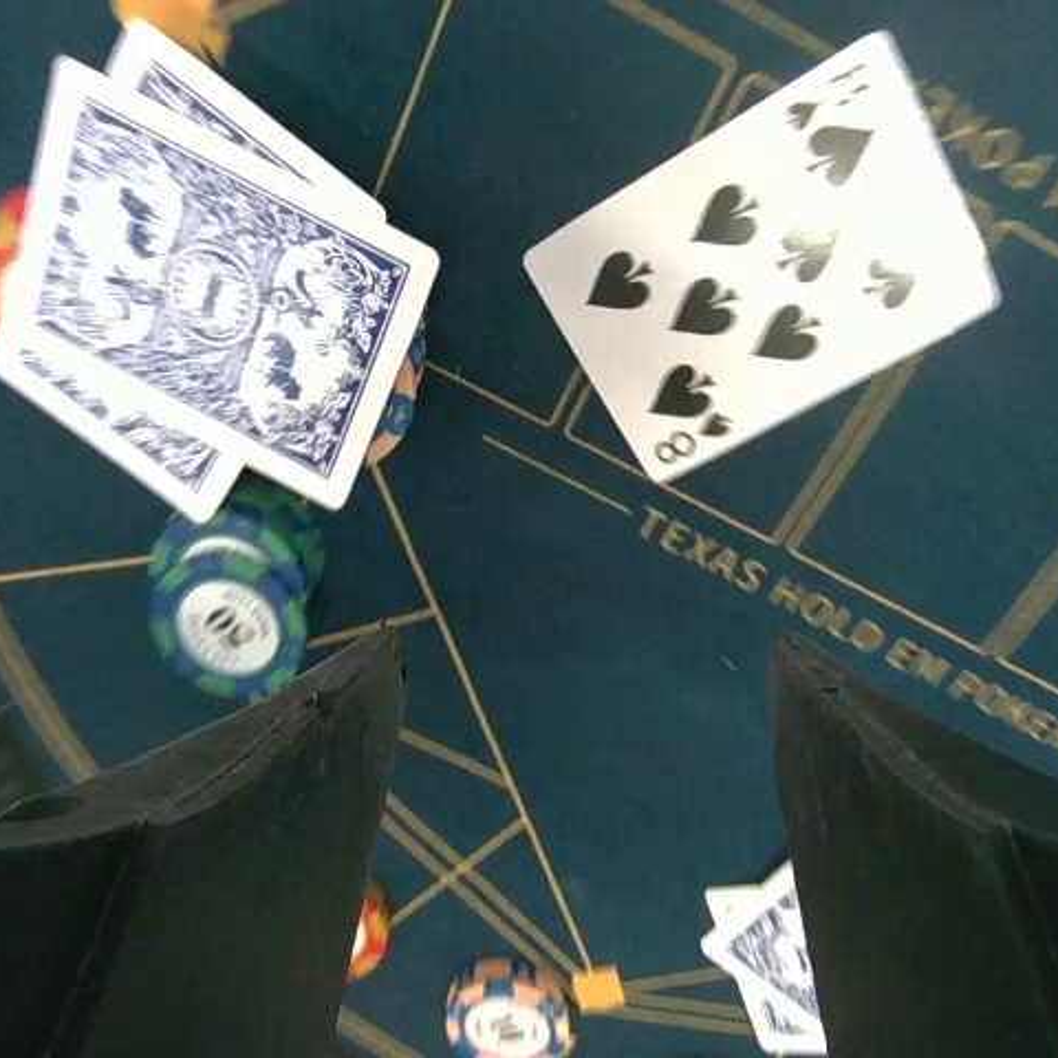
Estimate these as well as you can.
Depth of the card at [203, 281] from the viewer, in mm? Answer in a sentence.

The card at [203, 281] is at a depth of 186 millimeters.

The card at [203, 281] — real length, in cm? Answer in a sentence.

Physically, the card at [203, 281] is about 8.8 centimeters in length.

